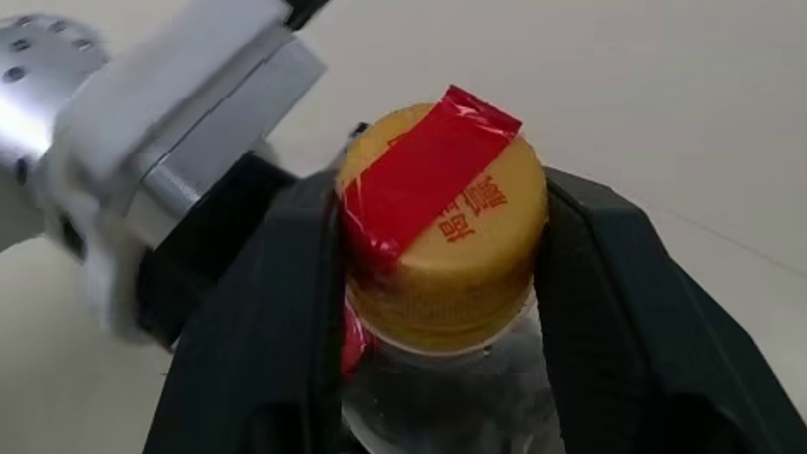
the yellow cap camera depth (millimetres):
87
the red strip camera depth (millimetres):
86
length estimate for the red strip (millimetres):
25
the red strip / the yellow cap distance (millimetres):
8
the red strip physical width (millimetres):
11
